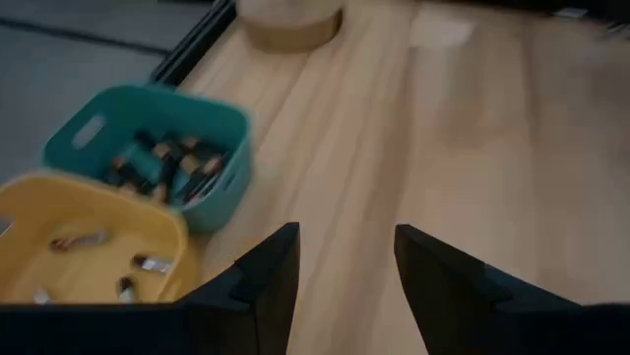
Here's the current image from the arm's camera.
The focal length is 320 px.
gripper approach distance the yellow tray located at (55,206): 13cm.
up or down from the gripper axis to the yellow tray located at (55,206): Down.
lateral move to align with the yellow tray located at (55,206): Left 22cm.
